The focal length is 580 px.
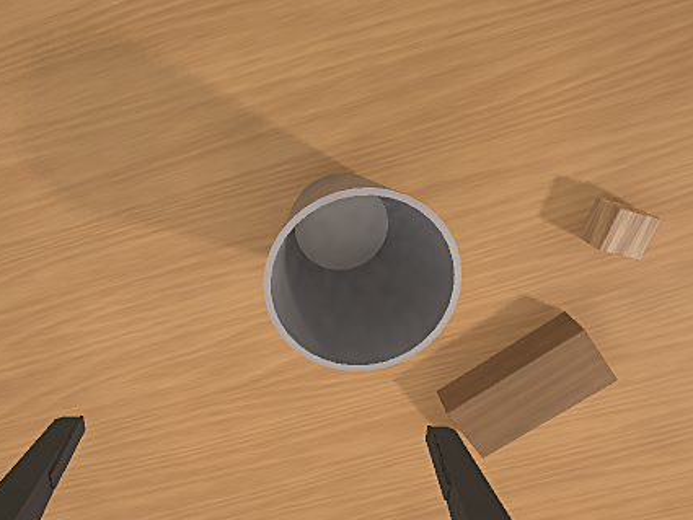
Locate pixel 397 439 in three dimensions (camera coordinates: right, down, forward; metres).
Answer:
(0.033, 0.119, 0.385)

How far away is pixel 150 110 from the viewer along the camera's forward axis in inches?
11.75

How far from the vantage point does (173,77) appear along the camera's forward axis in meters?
0.295

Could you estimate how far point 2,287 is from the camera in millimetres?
321

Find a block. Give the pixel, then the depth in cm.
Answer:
(525, 385), 35.0 cm

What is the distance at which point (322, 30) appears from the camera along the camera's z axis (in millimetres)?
296

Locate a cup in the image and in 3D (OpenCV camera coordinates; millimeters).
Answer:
[361,274], at (8, 8, 327)

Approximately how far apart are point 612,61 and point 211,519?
371mm

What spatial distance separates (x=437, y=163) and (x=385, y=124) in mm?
36

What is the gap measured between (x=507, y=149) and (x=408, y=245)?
0.081m

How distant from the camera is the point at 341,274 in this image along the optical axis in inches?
13.03

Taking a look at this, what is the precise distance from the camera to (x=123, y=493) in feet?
1.241

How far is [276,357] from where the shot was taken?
355mm

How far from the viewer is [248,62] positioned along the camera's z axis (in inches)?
11.69

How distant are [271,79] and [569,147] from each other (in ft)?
0.538

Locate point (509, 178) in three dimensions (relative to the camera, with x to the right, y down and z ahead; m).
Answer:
(0.088, -0.044, 0.333)
